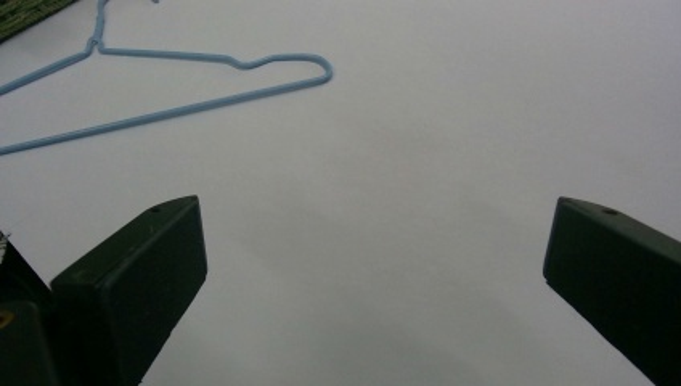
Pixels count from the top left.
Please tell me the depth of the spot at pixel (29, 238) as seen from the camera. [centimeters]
roughly 21.6cm
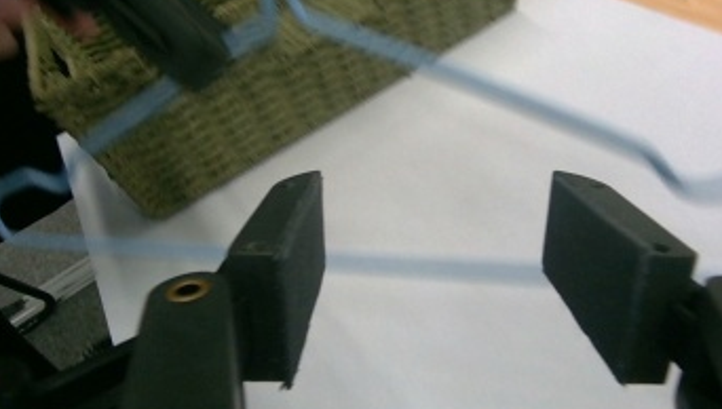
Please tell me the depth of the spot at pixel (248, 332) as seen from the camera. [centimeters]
roughly 7.4cm
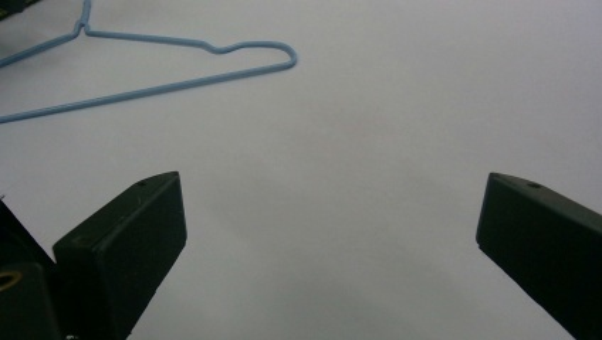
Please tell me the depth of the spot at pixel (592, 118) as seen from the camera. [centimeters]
roughly 21.5cm
